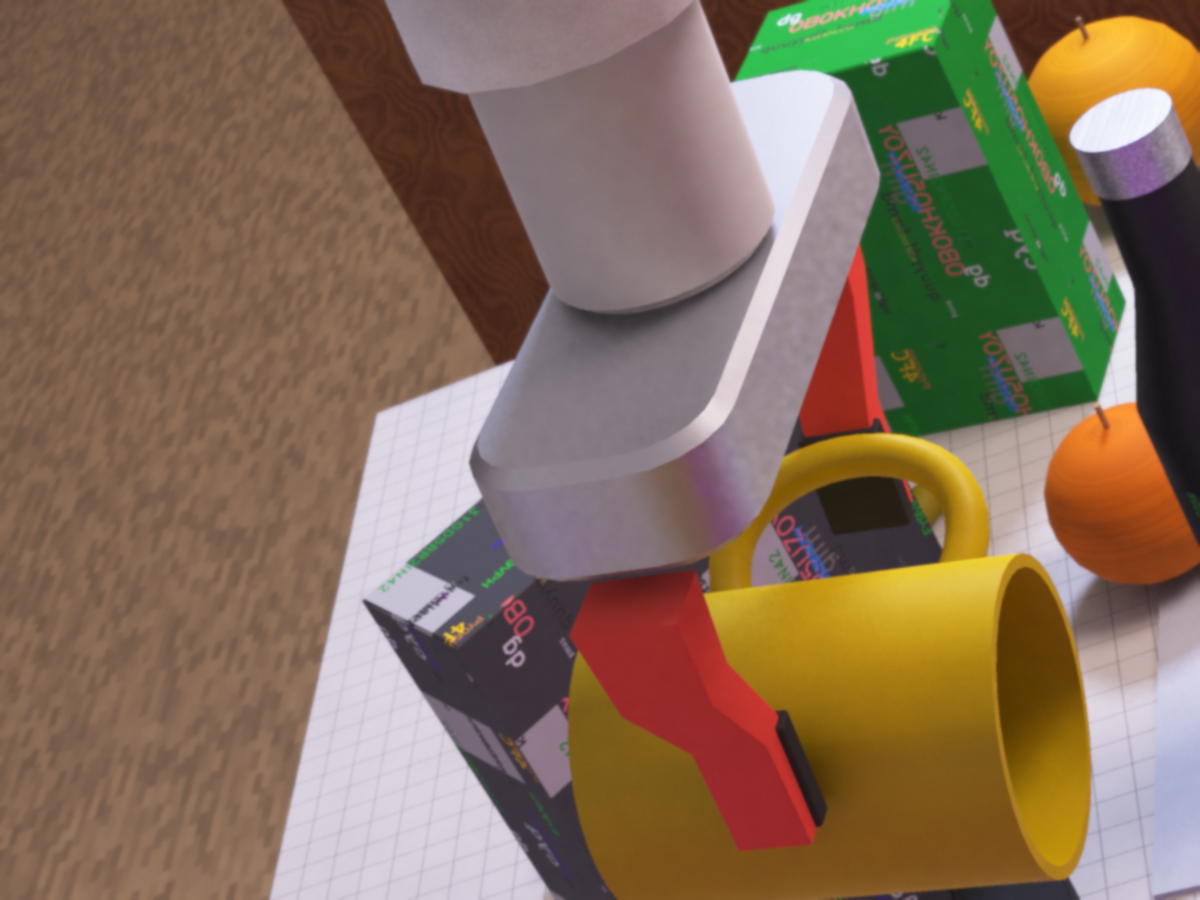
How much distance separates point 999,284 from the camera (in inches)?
45.43

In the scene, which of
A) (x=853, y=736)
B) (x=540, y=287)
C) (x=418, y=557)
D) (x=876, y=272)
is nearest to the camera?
(x=853, y=736)

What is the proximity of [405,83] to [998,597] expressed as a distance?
39.70 inches

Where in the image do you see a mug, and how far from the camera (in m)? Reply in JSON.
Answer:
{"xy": [865, 716], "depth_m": 0.624}

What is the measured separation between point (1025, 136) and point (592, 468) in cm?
63.7

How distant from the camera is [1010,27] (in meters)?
1.552

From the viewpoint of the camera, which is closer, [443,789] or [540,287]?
[443,789]

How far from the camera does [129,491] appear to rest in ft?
10.353

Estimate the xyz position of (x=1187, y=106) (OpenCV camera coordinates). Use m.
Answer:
(0.242, -0.142, 1.234)

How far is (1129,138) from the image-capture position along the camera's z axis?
0.839 metres

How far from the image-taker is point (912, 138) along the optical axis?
1.123 meters

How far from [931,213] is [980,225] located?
1.9 cm

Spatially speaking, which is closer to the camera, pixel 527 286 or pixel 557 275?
pixel 557 275

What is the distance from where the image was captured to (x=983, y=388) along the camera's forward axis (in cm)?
118.9

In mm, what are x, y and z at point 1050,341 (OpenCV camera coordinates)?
(175, -42, 1164)

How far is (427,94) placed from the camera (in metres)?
1.593

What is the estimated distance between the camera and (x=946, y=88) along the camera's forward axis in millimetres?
1105

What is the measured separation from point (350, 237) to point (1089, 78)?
2.241 m
